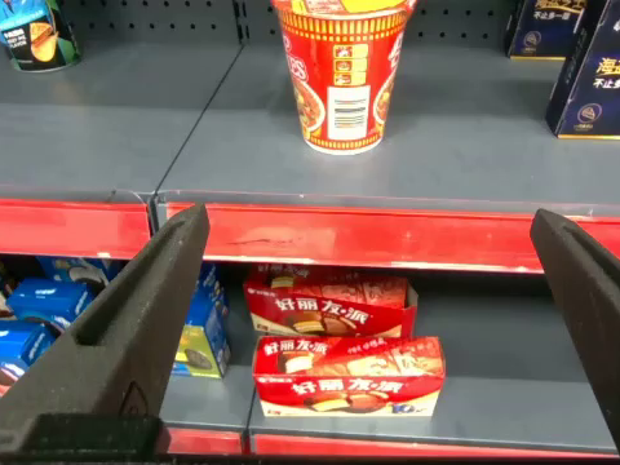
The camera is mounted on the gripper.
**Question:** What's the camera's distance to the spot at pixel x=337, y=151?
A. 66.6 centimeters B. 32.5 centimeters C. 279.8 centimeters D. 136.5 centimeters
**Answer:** B

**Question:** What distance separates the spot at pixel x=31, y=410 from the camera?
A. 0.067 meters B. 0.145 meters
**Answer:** A

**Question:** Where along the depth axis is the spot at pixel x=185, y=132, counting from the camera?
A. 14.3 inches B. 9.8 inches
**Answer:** A

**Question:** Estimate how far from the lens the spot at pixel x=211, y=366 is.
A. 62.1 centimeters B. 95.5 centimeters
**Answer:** A

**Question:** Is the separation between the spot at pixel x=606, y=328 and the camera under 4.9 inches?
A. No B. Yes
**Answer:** B

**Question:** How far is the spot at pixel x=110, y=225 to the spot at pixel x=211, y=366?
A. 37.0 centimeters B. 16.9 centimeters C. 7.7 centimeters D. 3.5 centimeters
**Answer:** A

